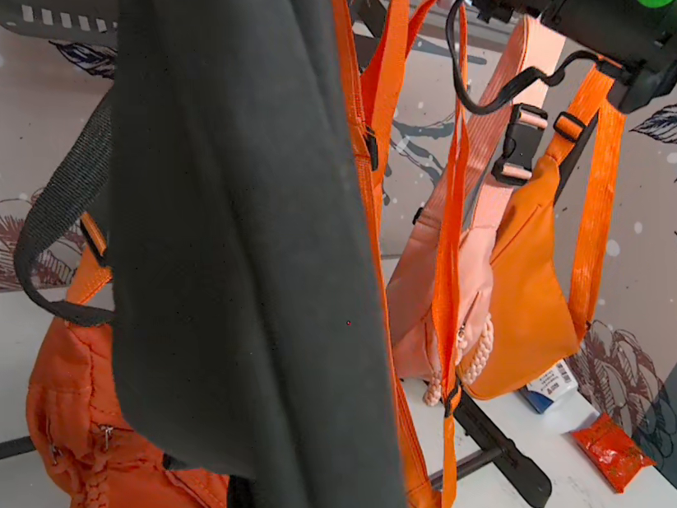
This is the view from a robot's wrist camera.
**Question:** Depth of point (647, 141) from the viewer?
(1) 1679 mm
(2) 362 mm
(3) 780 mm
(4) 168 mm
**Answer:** 3

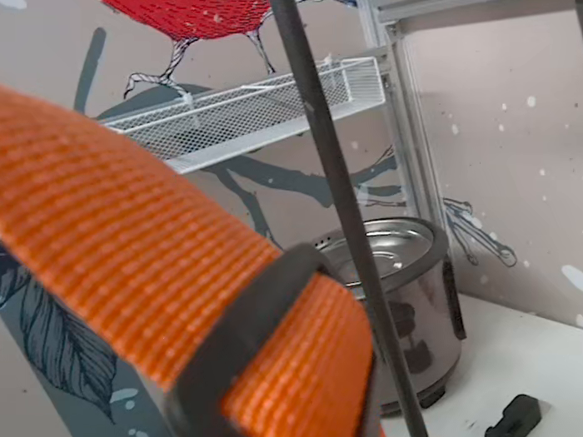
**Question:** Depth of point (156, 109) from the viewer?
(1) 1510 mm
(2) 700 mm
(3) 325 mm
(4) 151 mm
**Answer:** 2

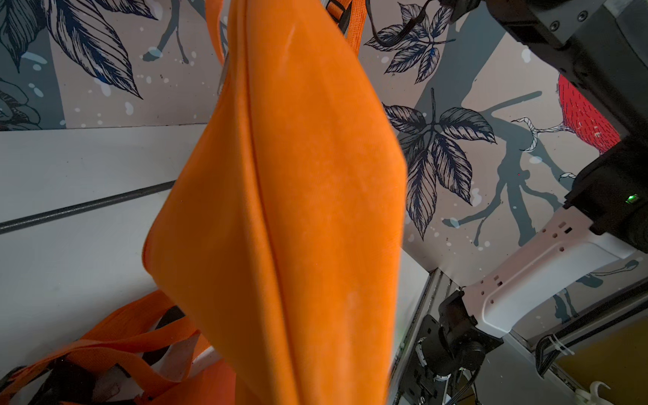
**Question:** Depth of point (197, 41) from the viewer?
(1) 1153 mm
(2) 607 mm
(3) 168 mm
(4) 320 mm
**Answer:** 2

